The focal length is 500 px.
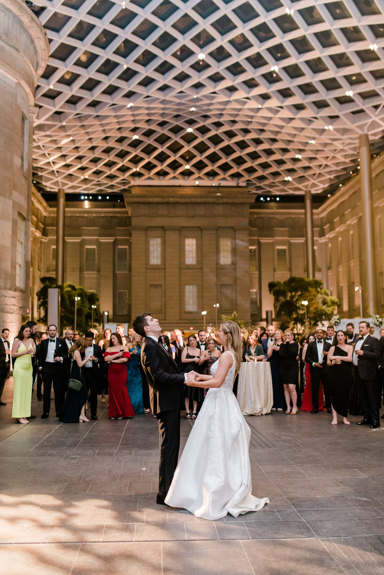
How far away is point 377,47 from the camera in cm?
2803

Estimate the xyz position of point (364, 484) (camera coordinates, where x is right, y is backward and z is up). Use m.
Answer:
(1.89, -5.46, -2.15)

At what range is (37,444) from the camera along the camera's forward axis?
7672mm

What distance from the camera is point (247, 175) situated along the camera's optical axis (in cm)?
4859

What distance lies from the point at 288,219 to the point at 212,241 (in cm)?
1033

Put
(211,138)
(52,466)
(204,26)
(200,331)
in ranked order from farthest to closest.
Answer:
1. (211,138)
2. (204,26)
3. (200,331)
4. (52,466)

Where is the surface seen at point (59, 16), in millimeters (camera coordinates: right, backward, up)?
(-7242, -27375, 14825)

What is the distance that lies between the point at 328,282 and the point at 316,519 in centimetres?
5195

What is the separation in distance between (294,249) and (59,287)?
27.2m

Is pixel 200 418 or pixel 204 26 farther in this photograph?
pixel 204 26

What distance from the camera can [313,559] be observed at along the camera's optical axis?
11.7 feet

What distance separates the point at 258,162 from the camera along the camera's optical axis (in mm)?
45438

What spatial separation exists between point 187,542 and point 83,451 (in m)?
3.68

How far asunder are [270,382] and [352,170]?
128ft

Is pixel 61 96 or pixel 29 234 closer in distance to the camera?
pixel 29 234

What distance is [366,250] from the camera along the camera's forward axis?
34906 mm

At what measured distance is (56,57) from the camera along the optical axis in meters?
30.6

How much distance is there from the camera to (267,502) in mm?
4816

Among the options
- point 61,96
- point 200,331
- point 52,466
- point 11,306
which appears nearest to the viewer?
point 52,466

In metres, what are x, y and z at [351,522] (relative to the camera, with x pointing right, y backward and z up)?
(1.37, -4.30, -2.01)

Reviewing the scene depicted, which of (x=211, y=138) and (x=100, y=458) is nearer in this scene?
(x=100, y=458)

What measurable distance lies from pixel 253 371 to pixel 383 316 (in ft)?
80.3

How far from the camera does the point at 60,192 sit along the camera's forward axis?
49.7m
